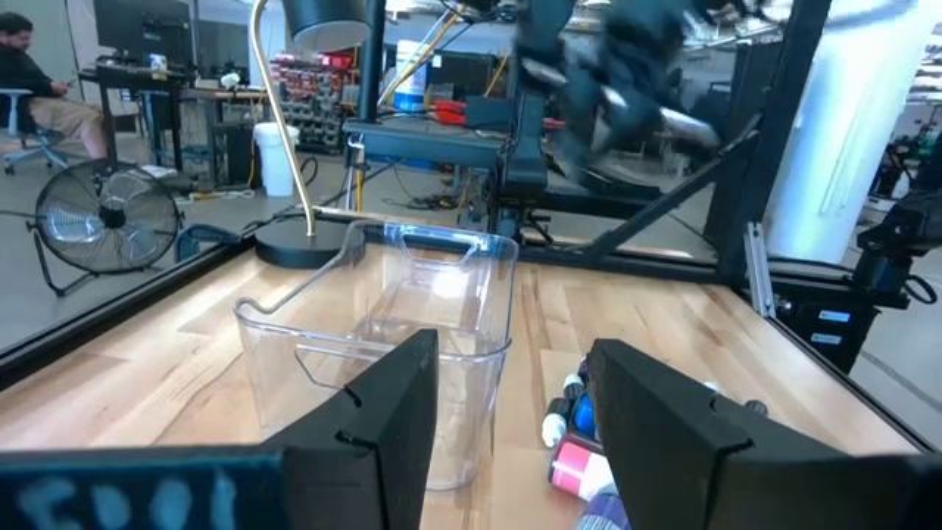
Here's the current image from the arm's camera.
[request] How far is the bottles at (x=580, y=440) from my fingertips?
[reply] The gap is 217 millimeters.
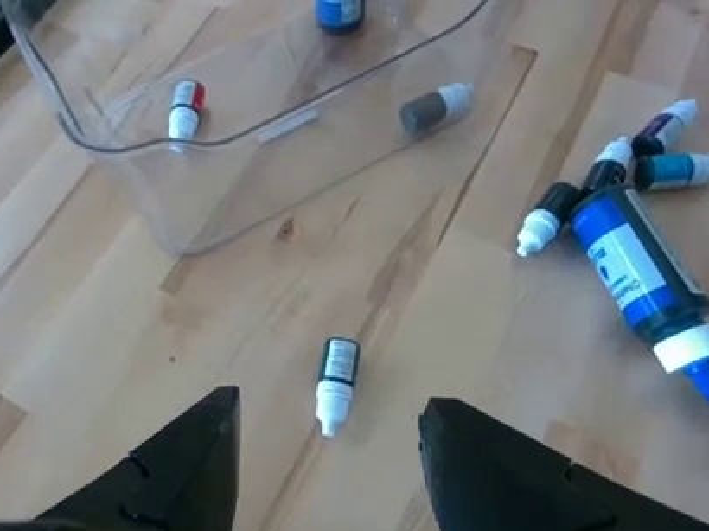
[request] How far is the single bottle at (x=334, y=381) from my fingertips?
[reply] The gap is 167 millimeters.
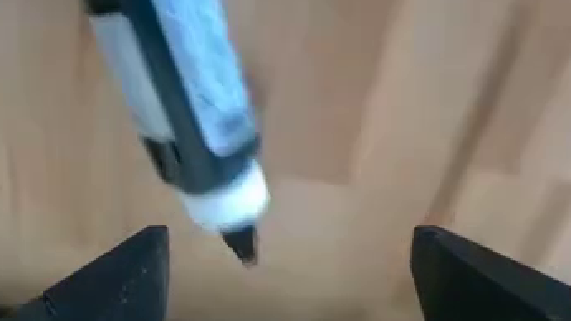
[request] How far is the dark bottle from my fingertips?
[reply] The gap is 62 millimeters.
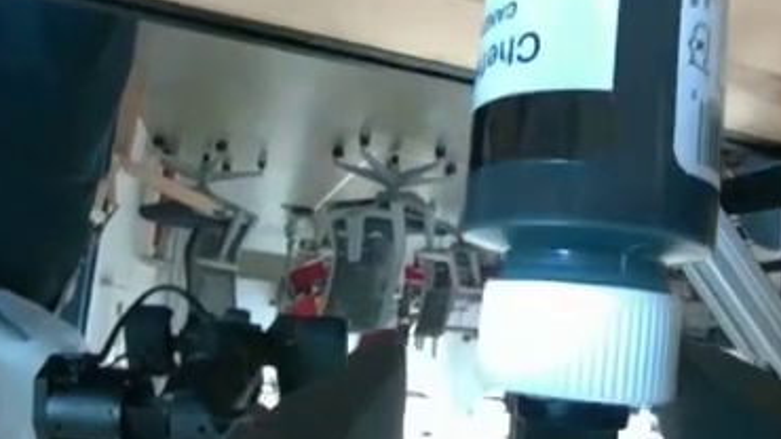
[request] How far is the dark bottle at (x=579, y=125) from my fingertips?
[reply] The gap is 46 millimeters.
